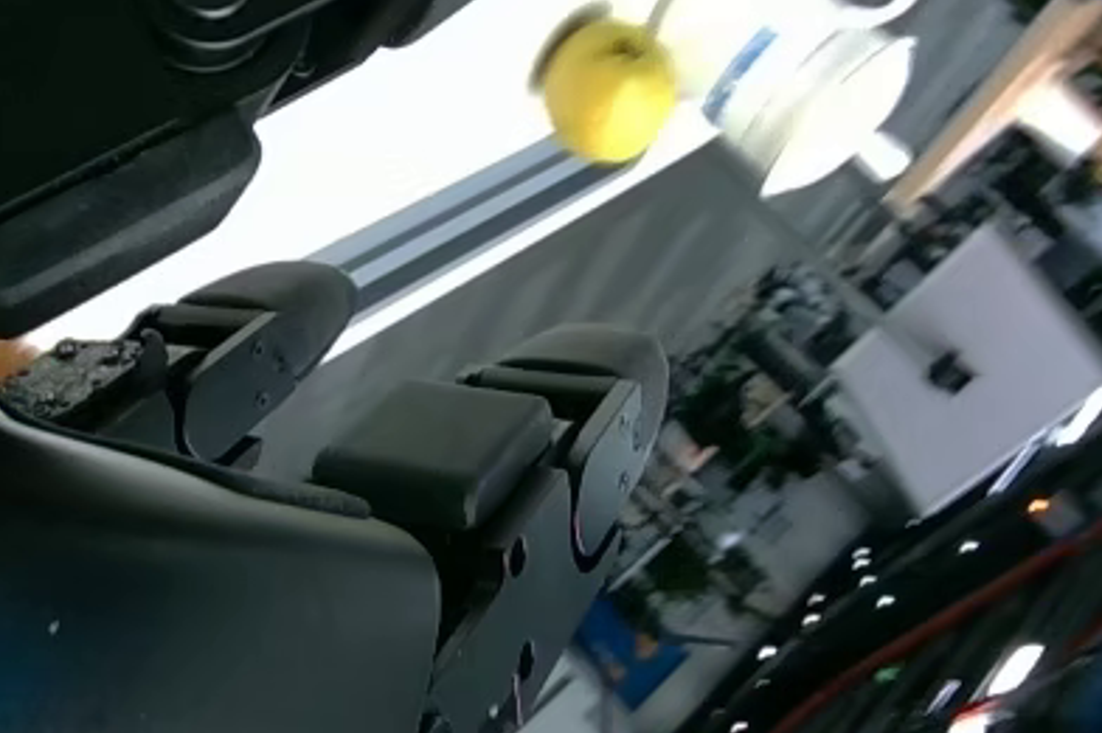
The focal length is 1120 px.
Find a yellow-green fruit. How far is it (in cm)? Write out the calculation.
Position in the image: (605, 71)
Edge pixels: (586, 21), (633, 156)
Span in the image = sqrt((633 - 586)^2 + (156 - 21)^2) = 143 px
Real span ≈ 6.2 cm
Distance from the camera = focal length * real span / span in the image = 1120 * 6.2 / 143 = 48.6 cm
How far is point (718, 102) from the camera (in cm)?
51.6
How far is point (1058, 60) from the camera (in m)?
1.298
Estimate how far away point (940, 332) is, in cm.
156.8
